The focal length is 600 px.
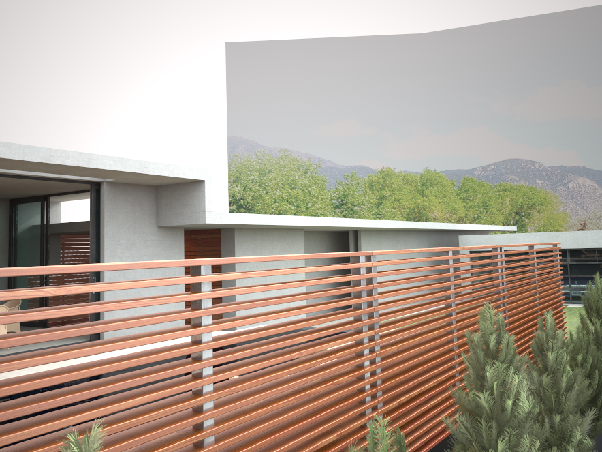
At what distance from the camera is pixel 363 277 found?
4.54m

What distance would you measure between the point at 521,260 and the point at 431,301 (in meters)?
20.1

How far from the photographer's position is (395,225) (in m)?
20.7

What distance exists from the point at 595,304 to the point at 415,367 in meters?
4.94

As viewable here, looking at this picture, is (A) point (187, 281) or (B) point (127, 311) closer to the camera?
(A) point (187, 281)

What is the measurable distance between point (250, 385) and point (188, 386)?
1.61 ft

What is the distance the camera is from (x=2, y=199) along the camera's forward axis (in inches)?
612

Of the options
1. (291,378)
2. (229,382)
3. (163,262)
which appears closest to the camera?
(163,262)

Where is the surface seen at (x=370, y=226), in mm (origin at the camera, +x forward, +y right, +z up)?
(19064, 2179, -14)

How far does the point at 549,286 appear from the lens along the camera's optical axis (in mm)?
9767

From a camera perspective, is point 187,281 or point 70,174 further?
point 70,174

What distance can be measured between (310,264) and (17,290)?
19.3 m

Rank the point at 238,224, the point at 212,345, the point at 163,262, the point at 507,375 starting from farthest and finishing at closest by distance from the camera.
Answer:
1. the point at 238,224
2. the point at 507,375
3. the point at 212,345
4. the point at 163,262

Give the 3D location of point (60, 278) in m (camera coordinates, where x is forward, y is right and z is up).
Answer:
(17.40, -6.95, -1.51)

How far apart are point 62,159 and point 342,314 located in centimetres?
727

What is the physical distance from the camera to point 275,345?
3.59m

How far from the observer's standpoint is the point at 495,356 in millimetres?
4553

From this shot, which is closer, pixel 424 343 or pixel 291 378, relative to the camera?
pixel 291 378

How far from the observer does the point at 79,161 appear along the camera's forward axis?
10168 mm

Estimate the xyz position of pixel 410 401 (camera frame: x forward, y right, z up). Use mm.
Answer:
(5229, 933, -1487)

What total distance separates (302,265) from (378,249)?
5.21m

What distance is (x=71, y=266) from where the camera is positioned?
8.04 feet

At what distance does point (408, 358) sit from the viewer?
17.4 feet
